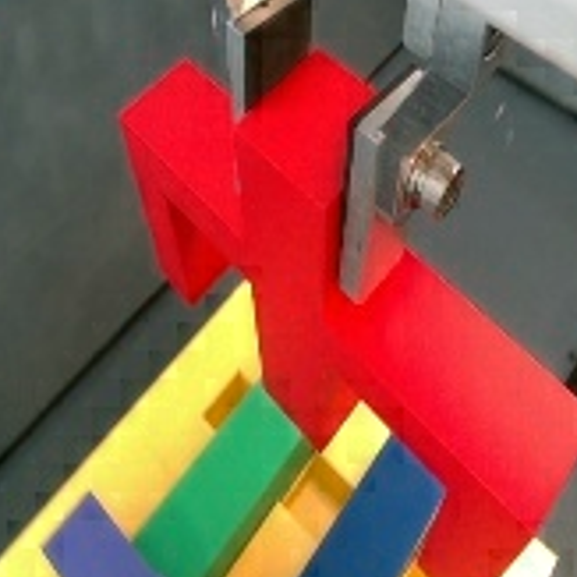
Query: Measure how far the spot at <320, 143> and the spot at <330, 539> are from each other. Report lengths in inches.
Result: 7.1 inches
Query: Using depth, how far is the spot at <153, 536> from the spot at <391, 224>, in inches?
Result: 8.0 inches
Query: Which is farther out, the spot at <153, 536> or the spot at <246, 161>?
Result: The spot at <153, 536>
